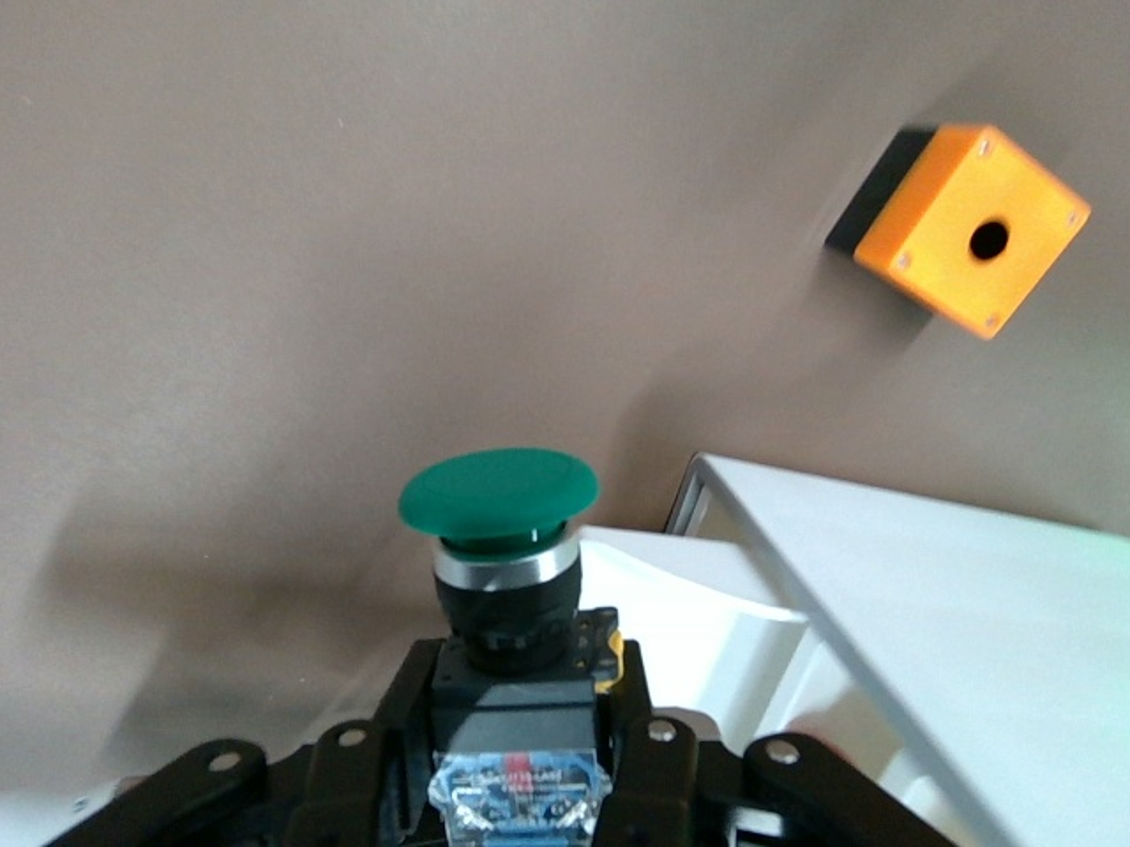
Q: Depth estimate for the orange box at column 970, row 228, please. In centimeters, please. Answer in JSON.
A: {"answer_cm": 32.0}
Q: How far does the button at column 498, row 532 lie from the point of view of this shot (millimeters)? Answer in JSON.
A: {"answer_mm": 125}
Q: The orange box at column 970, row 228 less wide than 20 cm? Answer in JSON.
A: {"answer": true}
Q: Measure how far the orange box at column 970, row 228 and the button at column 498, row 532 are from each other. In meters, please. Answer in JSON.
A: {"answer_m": 0.302}
